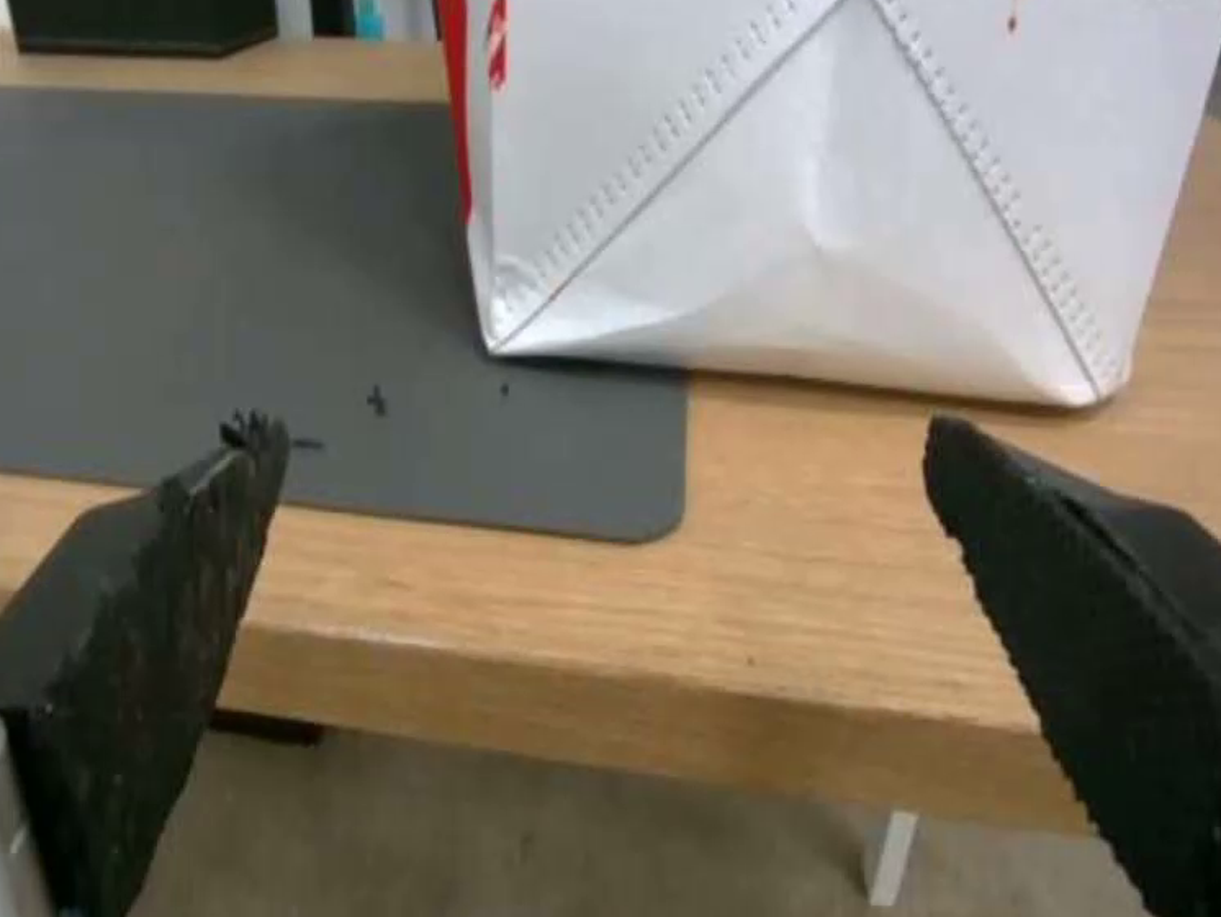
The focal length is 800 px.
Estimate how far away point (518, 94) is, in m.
0.259
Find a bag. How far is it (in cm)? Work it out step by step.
Pixel: (820, 117)
Endpoints: (457, 131), (1195, 131)
Apparent span = 1195 - 457 = 738 px
Physical span ≈ 22.5 cm
Distance from the camera = focal length · physical span / apparent span = 800 · 22.5 / 738 = 24.4 cm
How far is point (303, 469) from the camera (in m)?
0.236
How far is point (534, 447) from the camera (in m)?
0.247
